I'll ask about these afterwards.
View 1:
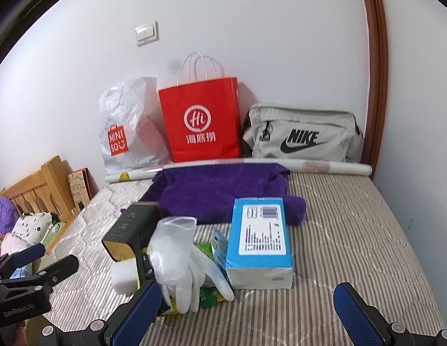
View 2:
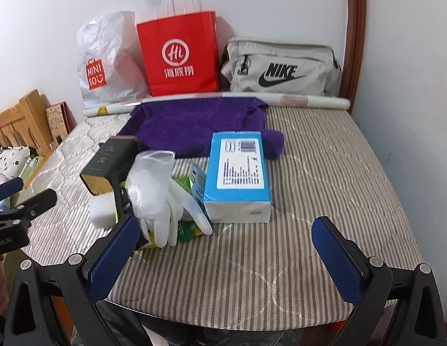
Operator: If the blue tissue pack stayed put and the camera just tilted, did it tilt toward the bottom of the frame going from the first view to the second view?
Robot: Yes
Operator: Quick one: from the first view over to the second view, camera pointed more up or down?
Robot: Down
